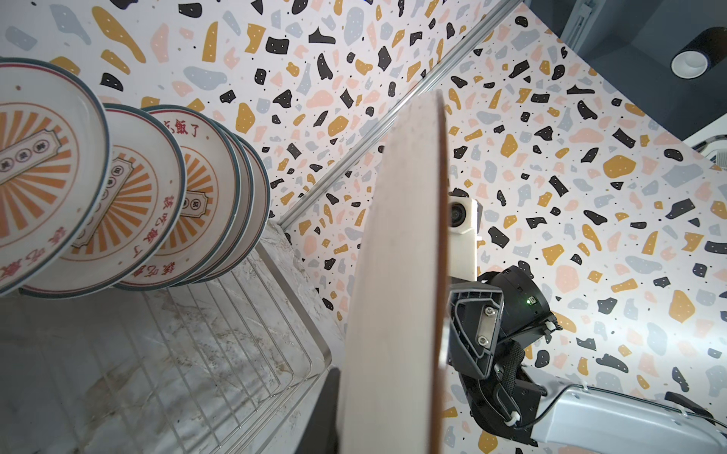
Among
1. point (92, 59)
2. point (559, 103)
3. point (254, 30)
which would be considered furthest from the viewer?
point (559, 103)

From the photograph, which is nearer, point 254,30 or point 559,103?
point 254,30

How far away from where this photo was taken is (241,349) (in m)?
0.384

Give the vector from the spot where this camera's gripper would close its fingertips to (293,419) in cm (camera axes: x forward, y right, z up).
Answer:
(29.4, -10.0, -20.5)

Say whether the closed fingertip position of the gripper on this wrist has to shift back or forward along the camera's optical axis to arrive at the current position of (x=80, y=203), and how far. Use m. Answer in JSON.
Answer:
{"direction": "forward", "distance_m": 0.086}

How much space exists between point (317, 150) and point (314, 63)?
224mm

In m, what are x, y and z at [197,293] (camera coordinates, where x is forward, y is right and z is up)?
(0.392, -0.250, -0.078)

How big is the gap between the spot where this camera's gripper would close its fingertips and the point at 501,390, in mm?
250

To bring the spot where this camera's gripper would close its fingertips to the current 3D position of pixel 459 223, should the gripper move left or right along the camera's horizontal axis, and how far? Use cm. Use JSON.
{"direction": "right", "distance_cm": 9.6}

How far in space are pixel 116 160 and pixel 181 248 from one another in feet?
0.326

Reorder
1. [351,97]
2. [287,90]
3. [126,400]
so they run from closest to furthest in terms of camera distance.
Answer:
[126,400]
[287,90]
[351,97]

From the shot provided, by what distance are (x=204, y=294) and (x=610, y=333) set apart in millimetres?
873

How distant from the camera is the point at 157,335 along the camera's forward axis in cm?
30.7

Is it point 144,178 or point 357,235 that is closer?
point 144,178

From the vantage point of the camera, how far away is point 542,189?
69.1cm

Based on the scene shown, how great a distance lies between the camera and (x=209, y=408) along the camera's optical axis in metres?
0.302

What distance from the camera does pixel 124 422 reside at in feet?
0.769

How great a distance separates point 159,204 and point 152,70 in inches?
11.09

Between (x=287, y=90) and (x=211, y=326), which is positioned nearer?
(x=211, y=326)

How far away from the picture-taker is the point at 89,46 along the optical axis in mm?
333

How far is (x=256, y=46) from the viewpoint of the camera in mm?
447

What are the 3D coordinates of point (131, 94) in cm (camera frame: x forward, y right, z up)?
(39.4, -35.1, 21.1)

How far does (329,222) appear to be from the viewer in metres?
0.838

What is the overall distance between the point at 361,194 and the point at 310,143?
0.715 feet

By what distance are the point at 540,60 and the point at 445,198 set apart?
3.091ft

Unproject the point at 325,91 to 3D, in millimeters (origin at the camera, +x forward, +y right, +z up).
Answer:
(600, -79, 326)

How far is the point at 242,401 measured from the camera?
1.113 feet
